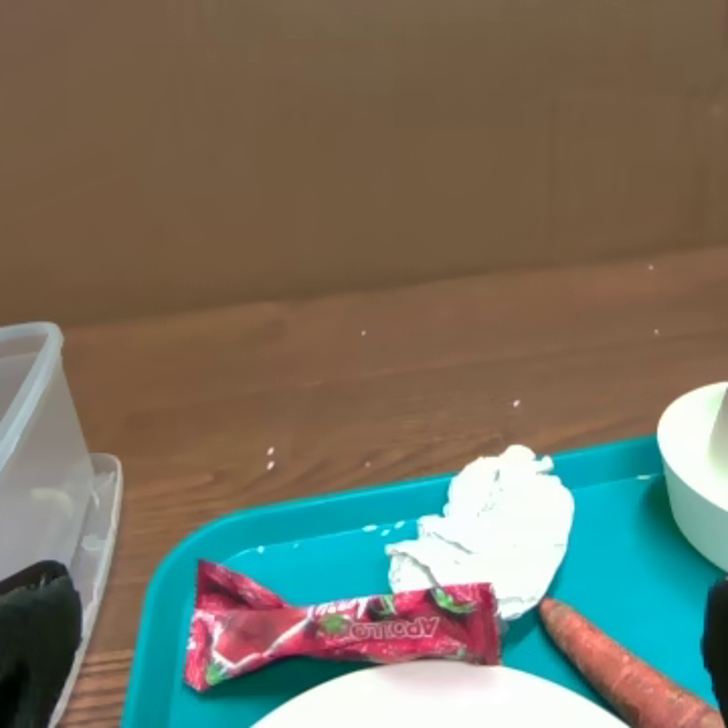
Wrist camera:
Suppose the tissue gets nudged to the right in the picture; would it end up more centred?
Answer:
no
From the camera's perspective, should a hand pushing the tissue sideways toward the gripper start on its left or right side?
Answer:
right
